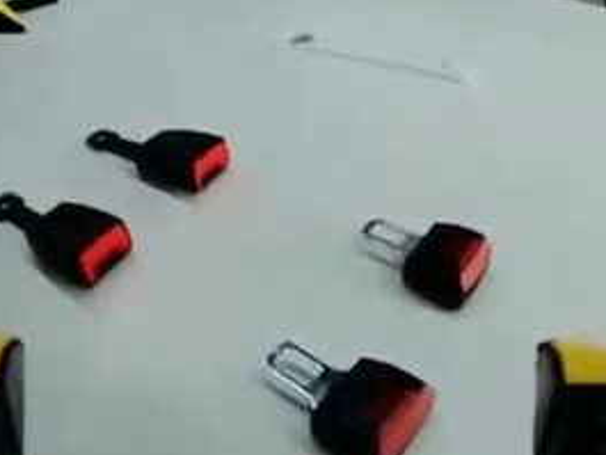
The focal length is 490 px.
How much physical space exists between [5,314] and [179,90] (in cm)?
34.2

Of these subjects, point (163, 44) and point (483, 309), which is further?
point (163, 44)

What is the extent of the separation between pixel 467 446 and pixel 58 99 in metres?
0.551

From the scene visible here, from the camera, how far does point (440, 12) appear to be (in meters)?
0.763

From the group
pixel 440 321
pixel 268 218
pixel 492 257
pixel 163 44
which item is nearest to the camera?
pixel 440 321

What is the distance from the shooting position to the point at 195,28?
70.7 centimetres

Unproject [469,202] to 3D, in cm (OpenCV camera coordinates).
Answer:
(13.3, -1.6, 36.8)

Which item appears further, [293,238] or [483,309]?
[293,238]

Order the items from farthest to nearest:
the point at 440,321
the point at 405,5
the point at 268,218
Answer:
the point at 405,5, the point at 268,218, the point at 440,321

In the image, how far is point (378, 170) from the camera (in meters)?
0.403

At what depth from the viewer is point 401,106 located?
0.491 metres

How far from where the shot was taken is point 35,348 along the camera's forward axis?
0.258m

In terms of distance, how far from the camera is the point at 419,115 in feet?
1.553

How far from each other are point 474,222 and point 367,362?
0.166 meters

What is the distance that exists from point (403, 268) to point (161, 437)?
17.2 centimetres

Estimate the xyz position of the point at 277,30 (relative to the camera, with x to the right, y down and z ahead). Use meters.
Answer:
(-0.035, -0.295, 0.682)

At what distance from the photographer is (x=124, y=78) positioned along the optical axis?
0.559 meters

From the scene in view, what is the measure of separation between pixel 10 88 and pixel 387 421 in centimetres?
61.9

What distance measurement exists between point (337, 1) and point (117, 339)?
74.4 cm

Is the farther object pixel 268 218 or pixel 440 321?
pixel 268 218

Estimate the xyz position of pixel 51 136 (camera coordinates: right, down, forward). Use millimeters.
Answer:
(-264, -88, 450)

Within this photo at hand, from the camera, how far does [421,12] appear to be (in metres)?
0.757

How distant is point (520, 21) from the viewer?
739 mm
